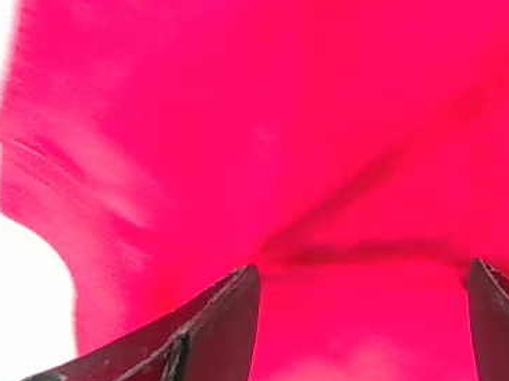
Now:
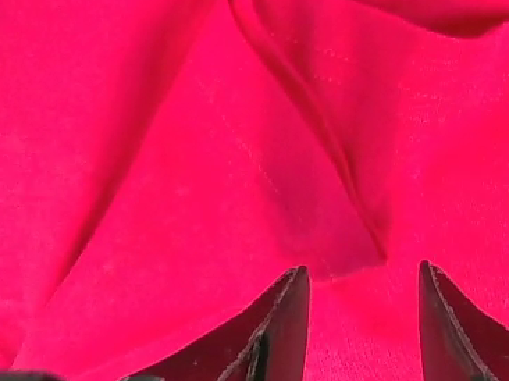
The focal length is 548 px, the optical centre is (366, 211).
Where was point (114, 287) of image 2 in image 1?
hidden
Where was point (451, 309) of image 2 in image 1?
on the gripper
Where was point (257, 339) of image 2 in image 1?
on the gripper
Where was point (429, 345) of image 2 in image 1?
on the gripper
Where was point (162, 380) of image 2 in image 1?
on the gripper
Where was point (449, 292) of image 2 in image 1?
on the gripper
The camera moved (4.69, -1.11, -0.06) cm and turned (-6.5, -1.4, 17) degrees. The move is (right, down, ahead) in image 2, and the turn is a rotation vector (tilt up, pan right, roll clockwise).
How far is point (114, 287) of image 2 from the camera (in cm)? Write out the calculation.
Same point in image 1: hidden, so can't triangulate
Depth by eye ≈ 17.3 cm
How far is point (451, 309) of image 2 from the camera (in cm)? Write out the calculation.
Same point in image 1: it moves with the camera, so can't triangulate
Depth by eye ≈ 10.7 cm
